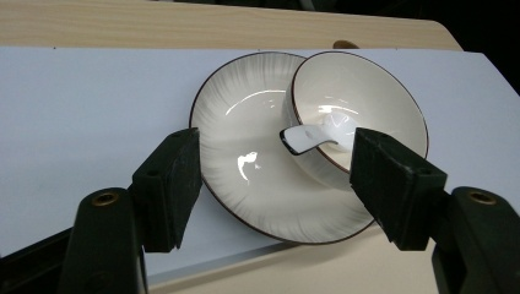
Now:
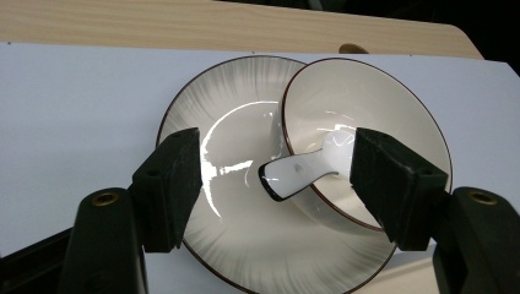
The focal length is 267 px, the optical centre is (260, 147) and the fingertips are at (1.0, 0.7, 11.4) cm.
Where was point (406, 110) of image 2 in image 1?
[391, 93]
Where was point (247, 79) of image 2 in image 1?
[256, 72]
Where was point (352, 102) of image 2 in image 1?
[347, 88]
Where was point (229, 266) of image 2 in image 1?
[254, 219]
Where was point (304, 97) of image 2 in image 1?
[307, 85]
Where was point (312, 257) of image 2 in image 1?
[318, 216]
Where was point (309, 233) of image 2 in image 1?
[315, 197]
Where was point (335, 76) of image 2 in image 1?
[331, 67]
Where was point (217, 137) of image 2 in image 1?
[234, 120]
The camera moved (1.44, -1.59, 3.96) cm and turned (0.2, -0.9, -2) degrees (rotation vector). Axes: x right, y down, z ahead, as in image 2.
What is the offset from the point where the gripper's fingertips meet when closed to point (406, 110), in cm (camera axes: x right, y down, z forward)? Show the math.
Match in image 1: (391, 93)
Lens distortion: small
Without the rotation = (391, 93) rotated by (-0.2, 0.9, 2) degrees = (398, 98)
Shift in y = 98 − 110 = -12 px
Pixels from centre = 98 − 147 = -49 px
Depth = (focal length × move down − pixels from centre × move ahead) / shift = (267 × (-1.59) − (-49) × 3.96) / (-12) = (-424.53 − (-194.04)) / (-12) = -230.49 / (-12) = 19.2 cm
Right of the camera = (x − centre x) × depth / focal length = (406 − 260) × 19.2 / 267 = 10.5 cm
Down from the camera = (y − centre y) × depth / focal length = (110 − 147) × 19.2 / 267 = -2.7 cm
Offset = (right, down, depth) − fingertips = (10.5, -2.7, 19.2) − (1.0, 0.7, 11.4) = (9.5, -3.4, 7.8) cm
If I closed now, would that point be between the fingertips? no
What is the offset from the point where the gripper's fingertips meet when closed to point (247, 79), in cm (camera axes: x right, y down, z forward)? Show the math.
Match in image 1: (256, 72)
Lens distortion: small
Without the rotation = (256, 72) rotated by (-0.2, 0.9, 2) degrees = (263, 73)
Shift in x = 263 − 247 = 16 px
Pixels from centre = 263 − 260 = 3 px
Depth = (focal length × move right − pixels from centre × move ahead) / shift = (267 × 1.44 − 3 × 3.96) / 16 = (384.48 − 11.88) / 16 = 372.6 / 16 = 23.3 cm
Right of the camera = (x − centre x) × depth / focal length = (247 − 260) × 23.3 / 267 = -1.1 cm
Down from the camera = (y − centre y) × depth / focal length = (79 − 147) × 23.3 / 267 = -5.9 cm
Offset = (right, down, depth) − fingertips = (-1.1, -5.9, 23.3) − (1.0, 0.7, 11.4) = (-2.1, -6.6, 11.9) cm
If I closed now, would that point be between the fingertips? no
